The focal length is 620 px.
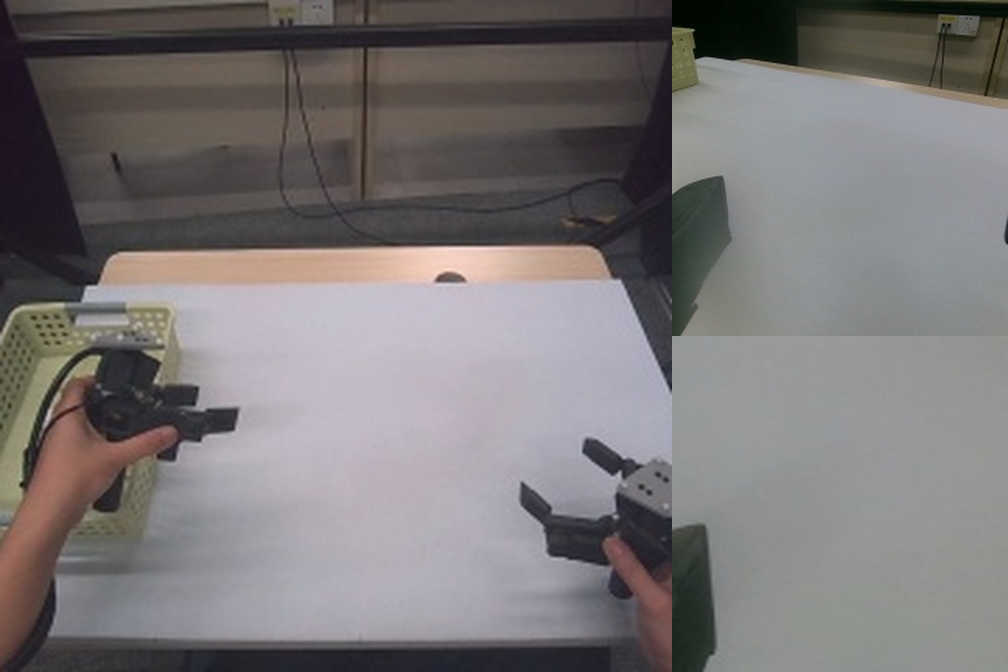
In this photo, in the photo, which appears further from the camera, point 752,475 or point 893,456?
point 893,456

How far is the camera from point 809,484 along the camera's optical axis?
0.253m

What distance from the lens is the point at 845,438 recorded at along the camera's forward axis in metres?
0.271

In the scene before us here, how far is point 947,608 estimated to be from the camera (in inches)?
9.47

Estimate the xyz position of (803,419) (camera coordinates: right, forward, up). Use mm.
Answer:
(-16, 269, 37)

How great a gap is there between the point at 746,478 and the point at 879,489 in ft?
0.185

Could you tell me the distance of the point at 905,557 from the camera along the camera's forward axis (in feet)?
0.813

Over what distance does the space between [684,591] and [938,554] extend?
0.180 metres

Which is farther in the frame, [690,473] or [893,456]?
[893,456]

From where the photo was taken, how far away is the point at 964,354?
1.068 ft

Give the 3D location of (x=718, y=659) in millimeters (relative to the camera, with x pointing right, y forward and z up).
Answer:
(-41, 204, -52)

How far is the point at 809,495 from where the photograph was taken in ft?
0.820

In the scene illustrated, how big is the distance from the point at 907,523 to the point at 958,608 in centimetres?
4.1

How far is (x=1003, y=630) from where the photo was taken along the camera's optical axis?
243 millimetres

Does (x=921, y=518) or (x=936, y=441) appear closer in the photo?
(x=921, y=518)

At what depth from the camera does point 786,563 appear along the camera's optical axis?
9.07 inches

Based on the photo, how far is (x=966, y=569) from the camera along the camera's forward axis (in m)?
0.254

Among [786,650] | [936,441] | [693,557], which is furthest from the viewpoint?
[936,441]

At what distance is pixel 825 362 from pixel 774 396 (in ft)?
0.116

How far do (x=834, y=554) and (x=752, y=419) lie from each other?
0.069m

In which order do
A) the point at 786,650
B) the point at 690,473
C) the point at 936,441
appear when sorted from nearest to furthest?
the point at 786,650 → the point at 690,473 → the point at 936,441

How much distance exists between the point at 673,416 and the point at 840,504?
2.99 inches

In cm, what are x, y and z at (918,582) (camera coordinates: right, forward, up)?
(3.2, 24.3, -3.2)
